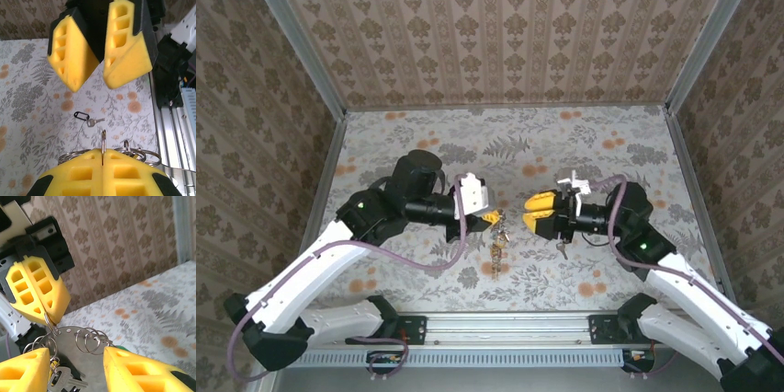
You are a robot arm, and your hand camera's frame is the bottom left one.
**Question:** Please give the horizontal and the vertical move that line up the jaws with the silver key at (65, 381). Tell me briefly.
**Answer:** 9 mm left and 63 mm down, roughly.

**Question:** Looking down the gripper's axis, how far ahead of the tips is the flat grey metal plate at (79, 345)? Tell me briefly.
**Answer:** 37 mm.

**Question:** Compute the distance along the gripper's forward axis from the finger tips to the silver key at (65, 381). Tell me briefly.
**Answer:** I'd say 28 mm.

